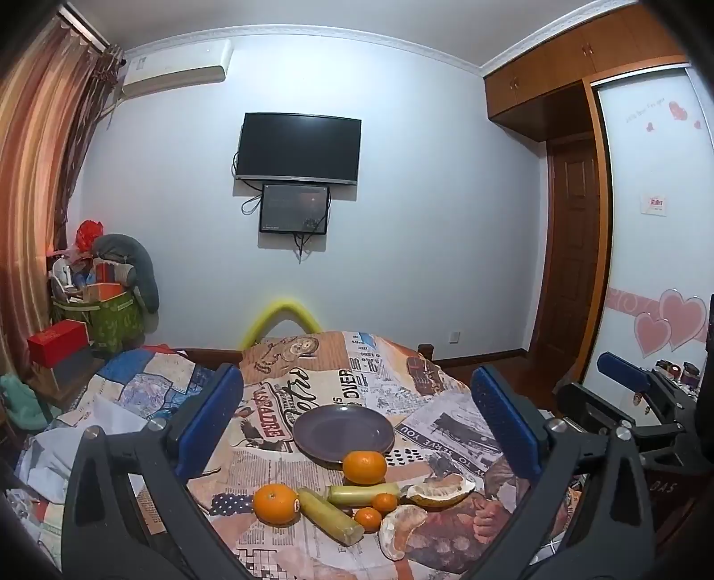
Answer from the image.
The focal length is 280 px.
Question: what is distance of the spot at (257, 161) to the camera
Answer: 1.400 m

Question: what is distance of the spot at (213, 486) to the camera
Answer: 0.295 m

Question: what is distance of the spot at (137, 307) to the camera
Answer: 1.309 m

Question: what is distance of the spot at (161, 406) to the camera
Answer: 0.678 m

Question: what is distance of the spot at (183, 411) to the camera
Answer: 0.071 m

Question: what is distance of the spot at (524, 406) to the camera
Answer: 0.079 m

